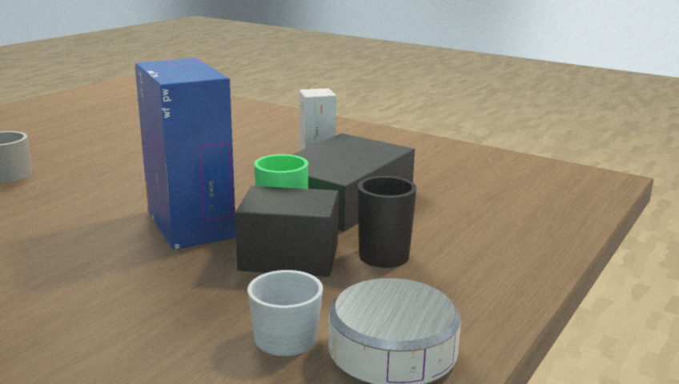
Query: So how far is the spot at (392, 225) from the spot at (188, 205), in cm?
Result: 17.3 centimeters
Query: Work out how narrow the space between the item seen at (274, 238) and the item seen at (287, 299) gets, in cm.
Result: 6.4 centimeters
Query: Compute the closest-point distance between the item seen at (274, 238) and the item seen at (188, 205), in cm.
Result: 1.6 centimeters
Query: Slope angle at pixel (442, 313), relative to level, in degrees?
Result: 0°
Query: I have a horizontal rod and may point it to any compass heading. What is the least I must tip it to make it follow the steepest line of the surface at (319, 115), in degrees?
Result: 90°
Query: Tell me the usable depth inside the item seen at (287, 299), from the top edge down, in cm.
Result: 3.1 centimeters
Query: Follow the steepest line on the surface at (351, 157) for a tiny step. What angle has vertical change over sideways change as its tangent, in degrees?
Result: 0°
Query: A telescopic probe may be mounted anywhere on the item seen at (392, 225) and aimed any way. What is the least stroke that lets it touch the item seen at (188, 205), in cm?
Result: 10.9 centimeters
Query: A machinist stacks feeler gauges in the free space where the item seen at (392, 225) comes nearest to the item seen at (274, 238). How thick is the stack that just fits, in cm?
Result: 1.7 centimeters
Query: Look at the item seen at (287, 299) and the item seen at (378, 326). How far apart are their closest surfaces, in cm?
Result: 0.7 centimeters
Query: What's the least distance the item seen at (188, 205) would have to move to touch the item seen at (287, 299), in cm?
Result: 13.8 centimeters
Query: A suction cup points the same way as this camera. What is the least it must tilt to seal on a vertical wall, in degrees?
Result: 22°
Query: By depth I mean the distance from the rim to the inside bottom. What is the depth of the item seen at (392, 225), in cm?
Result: 6.1 centimeters
